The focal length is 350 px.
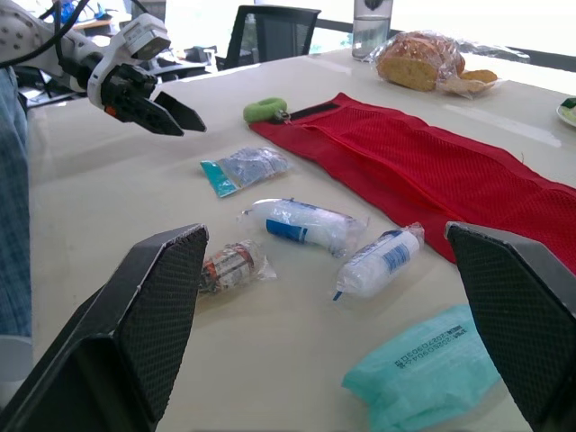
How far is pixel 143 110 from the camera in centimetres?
40.5

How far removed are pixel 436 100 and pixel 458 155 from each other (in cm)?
22.4

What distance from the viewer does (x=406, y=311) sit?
244 mm

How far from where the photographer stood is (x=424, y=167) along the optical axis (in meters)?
0.384

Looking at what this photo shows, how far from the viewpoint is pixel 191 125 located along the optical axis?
0.468 meters

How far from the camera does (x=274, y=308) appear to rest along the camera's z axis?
0.251 metres

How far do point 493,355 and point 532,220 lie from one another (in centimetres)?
27.9

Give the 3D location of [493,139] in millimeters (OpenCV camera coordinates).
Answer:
(265, -95, 451)

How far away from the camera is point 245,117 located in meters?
0.530

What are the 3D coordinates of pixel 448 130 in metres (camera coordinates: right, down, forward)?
(0.220, -0.115, 0.482)

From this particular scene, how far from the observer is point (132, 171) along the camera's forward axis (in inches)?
16.77

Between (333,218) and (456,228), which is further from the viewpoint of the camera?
(333,218)

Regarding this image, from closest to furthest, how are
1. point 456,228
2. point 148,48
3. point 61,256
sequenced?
point 456,228, point 61,256, point 148,48

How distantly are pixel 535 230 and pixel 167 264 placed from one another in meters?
0.322

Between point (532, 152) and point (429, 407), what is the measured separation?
1.218 ft

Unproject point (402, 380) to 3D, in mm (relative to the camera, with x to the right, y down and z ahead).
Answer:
(58, 85, 178)

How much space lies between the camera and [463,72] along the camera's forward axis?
597mm

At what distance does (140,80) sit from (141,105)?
0.031 m

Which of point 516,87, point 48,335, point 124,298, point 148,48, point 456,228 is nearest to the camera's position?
point 124,298

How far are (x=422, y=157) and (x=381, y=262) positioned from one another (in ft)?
0.672

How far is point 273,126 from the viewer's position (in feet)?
1.671

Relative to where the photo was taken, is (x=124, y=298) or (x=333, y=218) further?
(x=333, y=218)

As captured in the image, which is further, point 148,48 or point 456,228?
point 148,48
